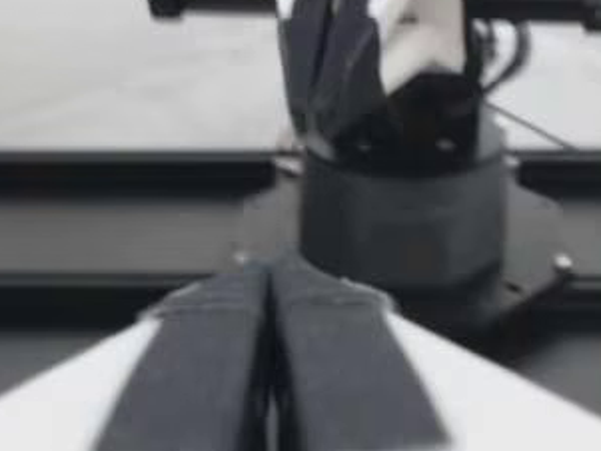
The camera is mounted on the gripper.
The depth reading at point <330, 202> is 649 mm.
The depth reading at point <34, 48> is 835 mm.
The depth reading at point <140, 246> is 731 mm.
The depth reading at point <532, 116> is 877 mm.
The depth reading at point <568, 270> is 681 mm.
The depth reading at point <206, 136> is 879 mm.
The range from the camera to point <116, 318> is 686 mm.
